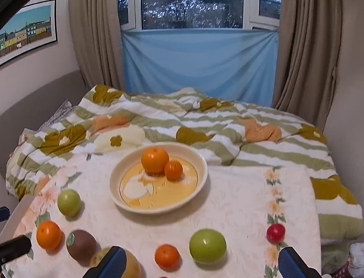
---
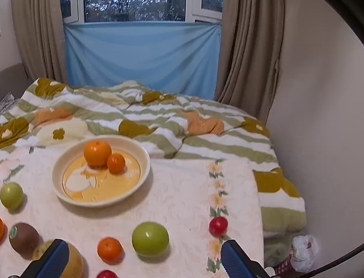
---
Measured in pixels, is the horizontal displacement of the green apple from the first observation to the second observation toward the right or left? left
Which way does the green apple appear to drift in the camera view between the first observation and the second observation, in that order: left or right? left
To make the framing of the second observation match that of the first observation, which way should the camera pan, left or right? left
